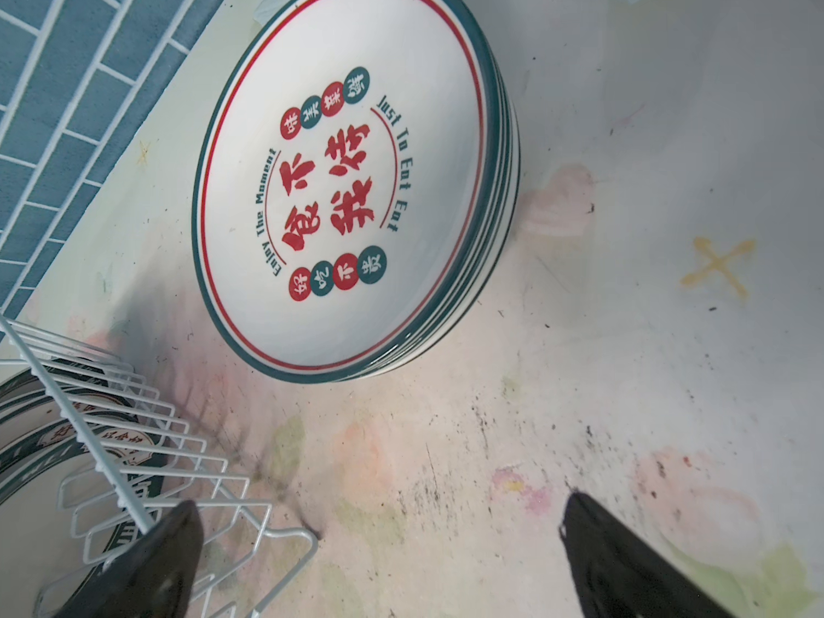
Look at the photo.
**Question:** From the camera's view, to reach the dish rack located at (211,486), which way must the yellow cross located at (718,263) travel horizontally?
**Answer:** left

**Question:** moving the gripper 90 millimeters forward: do the fingertips end up short of the dish rack located at (211,486)? Reply YES or NO.
**Answer:** YES

**Question:** Does pushing the gripper 100 millimeters ahead make its fingertips overshoot the yellow cross located at (718,263)? Reply YES or NO.
**Answer:** YES

**Question:** To put the yellow cross located at (718,263) at the dish rack located at (211,486), which way in the frame must it move? Answer with up or down.
**Answer:** down

